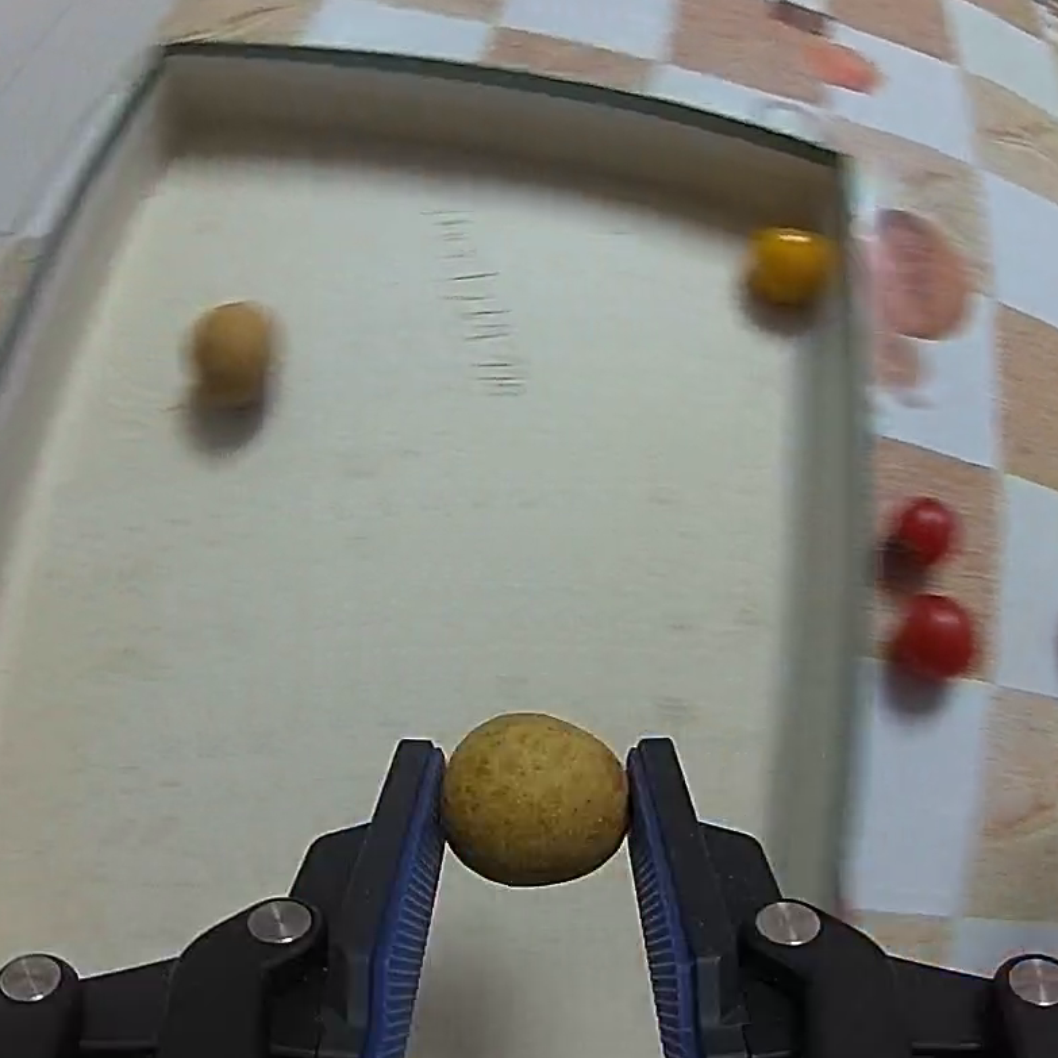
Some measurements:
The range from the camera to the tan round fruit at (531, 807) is 0.104 metres.
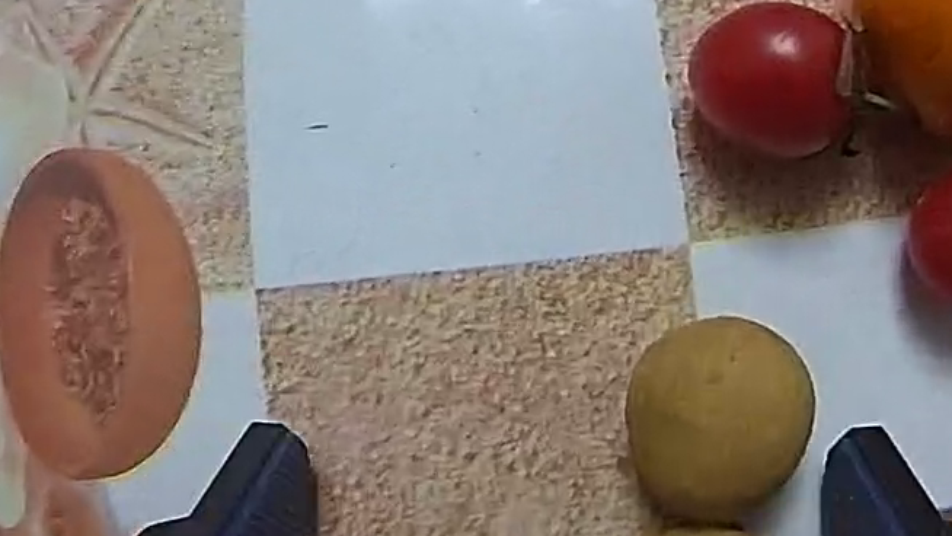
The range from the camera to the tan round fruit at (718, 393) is 0.104 metres.
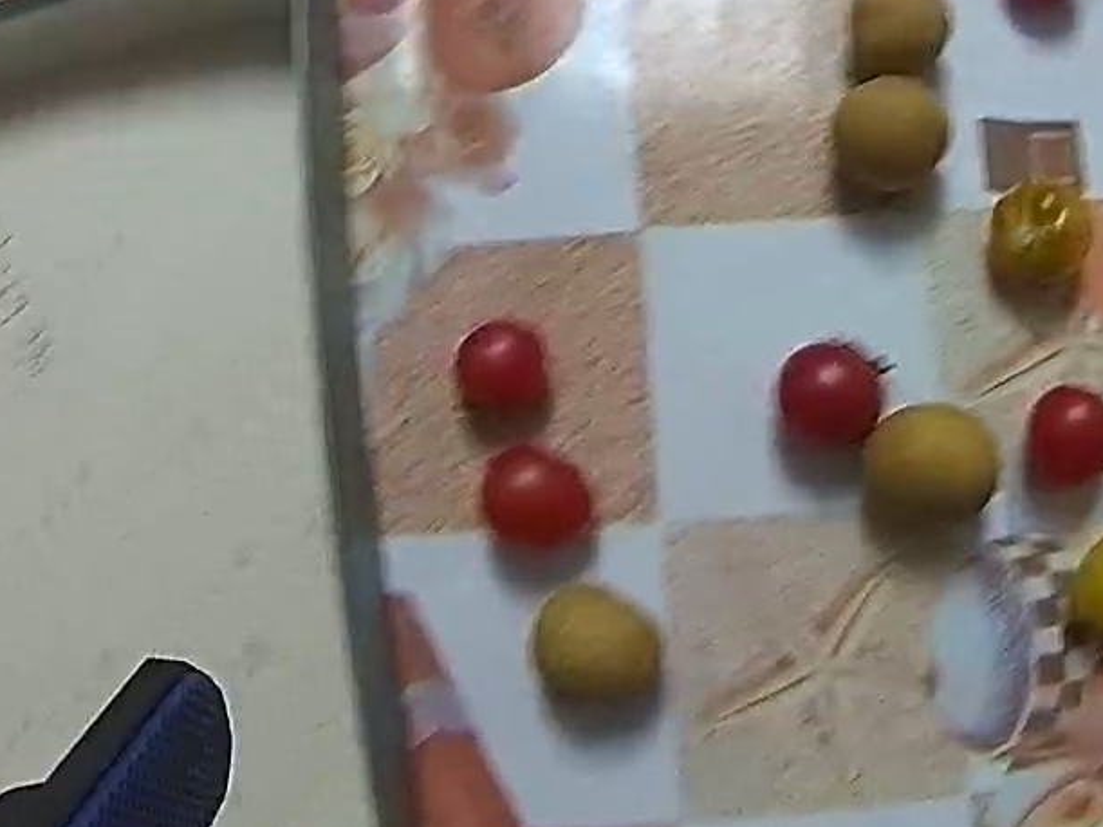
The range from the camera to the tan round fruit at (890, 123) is 0.232 metres.
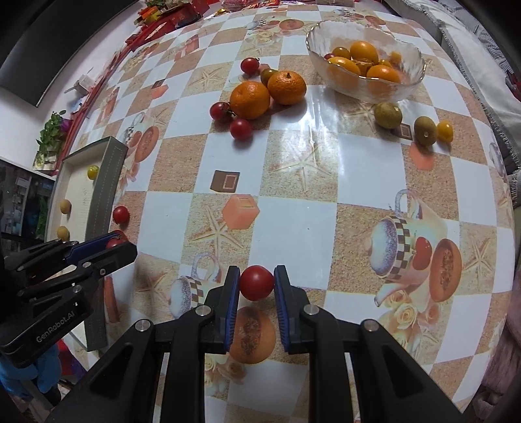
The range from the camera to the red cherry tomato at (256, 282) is 0.109 metres.
